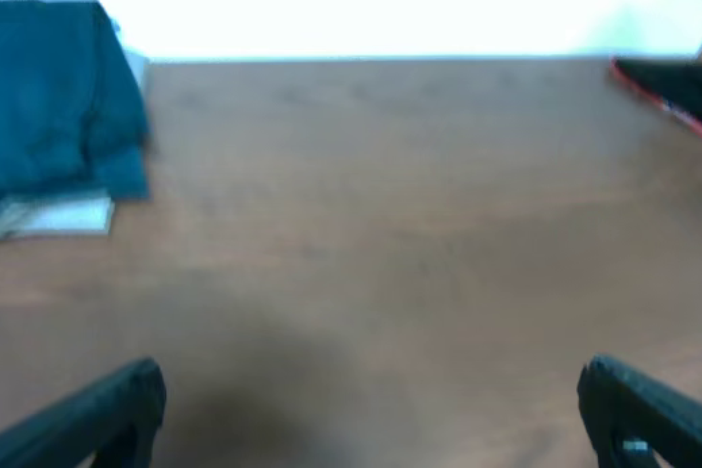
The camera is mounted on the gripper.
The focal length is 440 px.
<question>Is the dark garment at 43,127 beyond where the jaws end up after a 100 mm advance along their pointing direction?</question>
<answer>yes</answer>
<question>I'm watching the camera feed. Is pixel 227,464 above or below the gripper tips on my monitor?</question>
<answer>below</answer>
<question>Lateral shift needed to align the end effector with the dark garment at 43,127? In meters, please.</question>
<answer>left: 0.235</answer>
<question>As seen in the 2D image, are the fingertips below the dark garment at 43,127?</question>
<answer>yes</answer>
